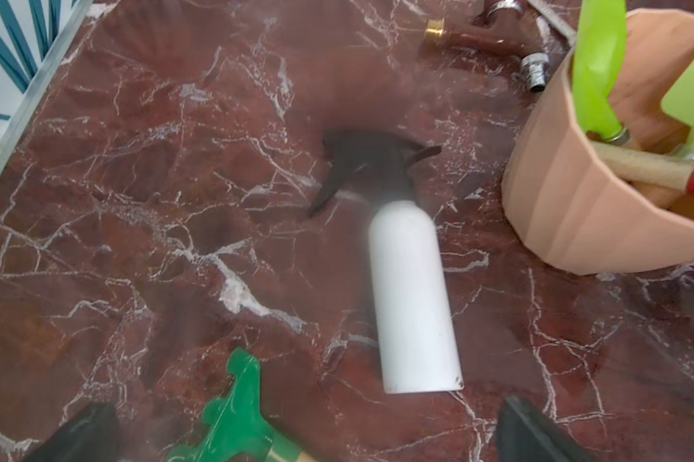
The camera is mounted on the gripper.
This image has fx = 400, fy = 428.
Estimate how far the peach pot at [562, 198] sits to the left or right of the gripper tips. Round it.
I'd say 0.15 m right.
How much should the claw move across and up or down to aim at the narrow lime-green trowel? Round it.
0.17 m right and 0.05 m up should do it.
How far is the silver wrench in front of your fingers, counting only the gripper's forward direction? Round it.
0.37 m along the approach axis.
I need to line up with the white spray bottle. How far sideways? Round it.
0.07 m right or so.
Is moving up or moving down in the wrist cam view what aims the gripper at the dark green rake?
Move the hand down.
tell me up or down in the wrist image to point at the silver wrench
Should be up.
